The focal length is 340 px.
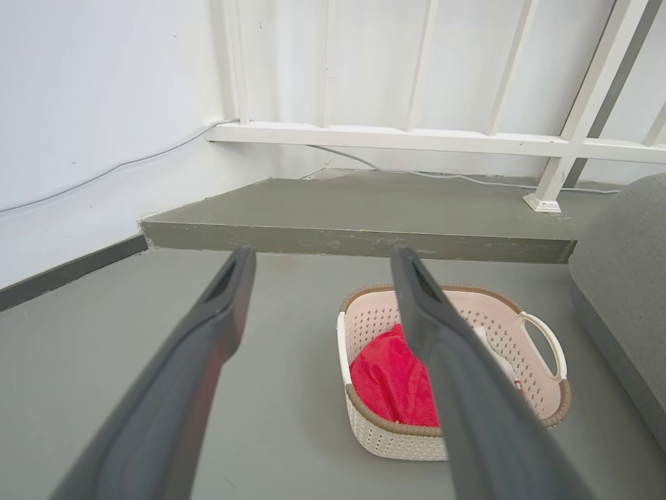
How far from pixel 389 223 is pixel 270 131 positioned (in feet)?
1.154

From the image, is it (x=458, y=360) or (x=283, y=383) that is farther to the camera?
(x=283, y=383)

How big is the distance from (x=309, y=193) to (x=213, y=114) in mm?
307

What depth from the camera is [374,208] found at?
86.2 centimetres

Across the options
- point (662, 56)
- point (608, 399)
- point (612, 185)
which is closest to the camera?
point (608, 399)

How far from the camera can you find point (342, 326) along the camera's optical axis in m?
0.468

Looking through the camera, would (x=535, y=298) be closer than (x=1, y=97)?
No

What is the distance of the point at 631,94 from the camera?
35.79 inches

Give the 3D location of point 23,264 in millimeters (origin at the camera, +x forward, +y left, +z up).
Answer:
(623, 618, -30)

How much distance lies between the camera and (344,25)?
835mm

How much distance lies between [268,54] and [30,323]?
2.503ft

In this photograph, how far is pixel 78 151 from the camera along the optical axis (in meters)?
0.592

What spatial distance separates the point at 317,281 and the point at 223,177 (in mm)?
371

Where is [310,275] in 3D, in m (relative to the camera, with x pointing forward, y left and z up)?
(0.765, 0.051, -0.056)

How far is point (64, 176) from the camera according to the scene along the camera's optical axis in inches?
23.46

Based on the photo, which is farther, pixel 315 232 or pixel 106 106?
pixel 315 232

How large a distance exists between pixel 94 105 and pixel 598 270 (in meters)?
0.930

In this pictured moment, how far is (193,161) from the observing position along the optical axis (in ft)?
2.525

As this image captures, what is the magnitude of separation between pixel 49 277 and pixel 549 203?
3.920 ft

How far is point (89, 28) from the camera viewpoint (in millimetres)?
511

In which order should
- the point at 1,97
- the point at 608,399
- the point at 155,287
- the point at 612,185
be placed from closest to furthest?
1. the point at 1,97
2. the point at 608,399
3. the point at 155,287
4. the point at 612,185

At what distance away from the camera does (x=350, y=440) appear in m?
0.503

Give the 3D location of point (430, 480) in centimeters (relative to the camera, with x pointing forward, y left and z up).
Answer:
(46.7, -13.2, -31.1)
